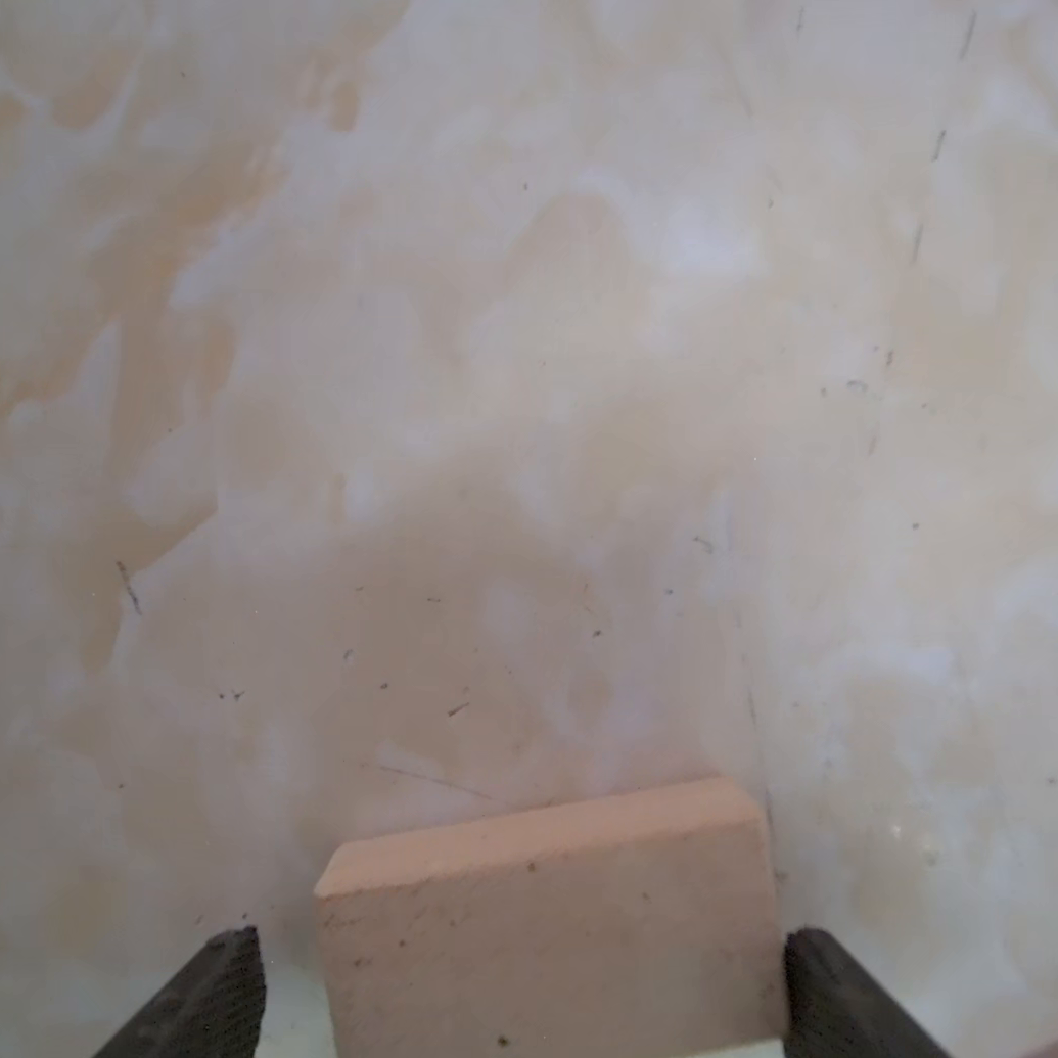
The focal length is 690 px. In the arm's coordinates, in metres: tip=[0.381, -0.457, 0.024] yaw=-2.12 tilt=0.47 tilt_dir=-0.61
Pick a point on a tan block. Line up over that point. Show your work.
Tan block: at (546, 954)
Spot straight below the gripper: (510, 975)
Offset right in the picture ≈ 0.004 m
Offset up in the picture ≈ 0.009 m
Picture right, in the arm's axes = (cos(yaw), sin(yaw)) = (cos(-2.12), sin(-2.12)) = (-0.522, -0.853)
Picture up, in the arm's axes = (-sin(yaw), cos(yaw)) = (0.853, -0.522)
Move = offset right × picture right + offset up × picture up = 0.004 × (-0.522, -0.853) + 0.009 × (0.853, -0.522) = (0.006, -0.008) m
New position = tip + move = (0.381, -0.457) + (0.006, -0.008) = (0.387, -0.465) m
Distance to move = √(0.006² + (-0.008)²) = 0.010 m
Lined up before the move (within 0.02 m)? 0.010 < 0.02, so yes
